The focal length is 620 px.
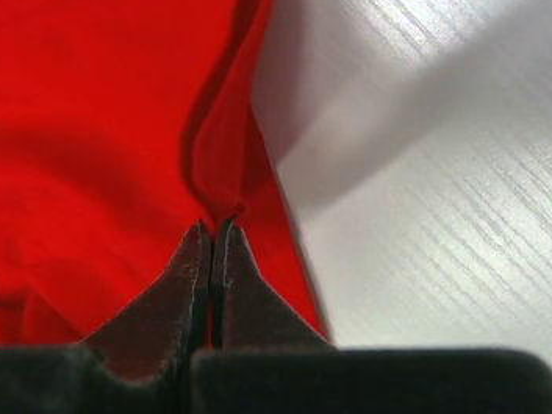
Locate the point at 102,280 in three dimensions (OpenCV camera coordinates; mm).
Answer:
(-74, 31, 260)

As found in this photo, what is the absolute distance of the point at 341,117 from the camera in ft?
0.592

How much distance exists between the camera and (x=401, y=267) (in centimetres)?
19.5

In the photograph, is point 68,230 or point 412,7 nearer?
point 412,7

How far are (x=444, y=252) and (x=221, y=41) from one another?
0.299ft

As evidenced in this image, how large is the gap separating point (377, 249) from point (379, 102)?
49mm

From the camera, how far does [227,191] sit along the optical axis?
19.0cm

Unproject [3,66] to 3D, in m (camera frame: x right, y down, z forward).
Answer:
(-0.103, -0.053, 0.222)

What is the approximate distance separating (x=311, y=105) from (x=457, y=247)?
5.9cm

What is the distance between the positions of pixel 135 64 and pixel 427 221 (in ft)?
0.346

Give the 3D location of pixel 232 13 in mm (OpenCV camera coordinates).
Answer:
(-13, -56, 174)

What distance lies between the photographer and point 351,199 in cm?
19.2

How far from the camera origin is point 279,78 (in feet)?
0.605

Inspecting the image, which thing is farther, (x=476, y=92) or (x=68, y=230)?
(x=68, y=230)

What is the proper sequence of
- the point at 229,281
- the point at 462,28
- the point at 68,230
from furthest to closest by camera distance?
1. the point at 68,230
2. the point at 462,28
3. the point at 229,281

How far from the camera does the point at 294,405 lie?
33mm

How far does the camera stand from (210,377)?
0.035 metres

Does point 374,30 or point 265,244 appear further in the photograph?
point 265,244

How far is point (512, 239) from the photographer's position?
0.173 metres

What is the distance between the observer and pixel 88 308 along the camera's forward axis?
27.0cm

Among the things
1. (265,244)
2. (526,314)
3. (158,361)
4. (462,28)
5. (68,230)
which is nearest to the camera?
(158,361)

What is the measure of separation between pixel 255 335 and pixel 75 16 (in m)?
0.155

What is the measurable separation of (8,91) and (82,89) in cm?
3.8
